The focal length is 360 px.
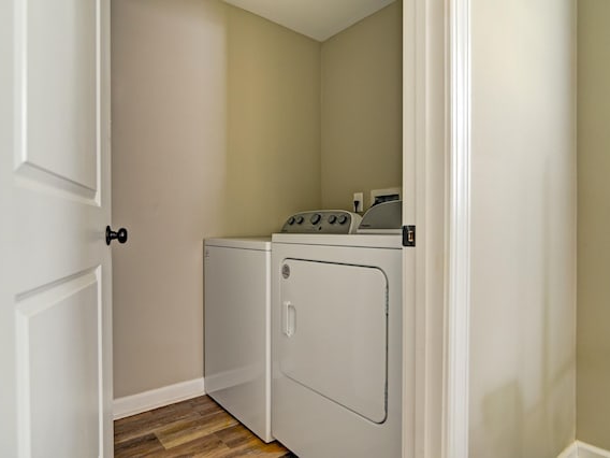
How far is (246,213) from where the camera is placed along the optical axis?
7.51ft

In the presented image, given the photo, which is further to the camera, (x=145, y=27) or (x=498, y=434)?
(x=145, y=27)

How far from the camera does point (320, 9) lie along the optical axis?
2.25 meters

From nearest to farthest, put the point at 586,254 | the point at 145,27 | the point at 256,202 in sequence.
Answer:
the point at 586,254 < the point at 145,27 < the point at 256,202

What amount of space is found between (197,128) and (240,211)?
0.55 metres

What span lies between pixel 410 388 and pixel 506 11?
1.11m

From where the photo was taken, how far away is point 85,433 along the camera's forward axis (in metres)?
0.81

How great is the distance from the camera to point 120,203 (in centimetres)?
184

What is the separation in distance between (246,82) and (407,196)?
1.71 metres

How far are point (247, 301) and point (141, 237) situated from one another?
27.3 inches

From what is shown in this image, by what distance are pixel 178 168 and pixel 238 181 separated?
38 cm

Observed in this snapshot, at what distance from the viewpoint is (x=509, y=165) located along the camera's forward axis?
1.06 meters

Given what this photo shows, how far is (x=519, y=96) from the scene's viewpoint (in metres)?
1.11

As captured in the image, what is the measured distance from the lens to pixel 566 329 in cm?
138

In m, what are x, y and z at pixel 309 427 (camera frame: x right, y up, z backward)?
(0.02, -0.77, -1.40)

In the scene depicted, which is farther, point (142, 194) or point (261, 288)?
point (142, 194)

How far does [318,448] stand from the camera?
136cm

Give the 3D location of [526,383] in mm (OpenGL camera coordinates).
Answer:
(720, -500, -1145)

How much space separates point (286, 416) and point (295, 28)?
7.82 feet

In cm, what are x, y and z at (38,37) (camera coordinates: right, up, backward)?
(-40, 29, -54)

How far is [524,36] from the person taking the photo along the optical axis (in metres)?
1.12

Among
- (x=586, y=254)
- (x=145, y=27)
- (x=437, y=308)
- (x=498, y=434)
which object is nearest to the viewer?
(x=437, y=308)

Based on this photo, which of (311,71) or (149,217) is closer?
(149,217)
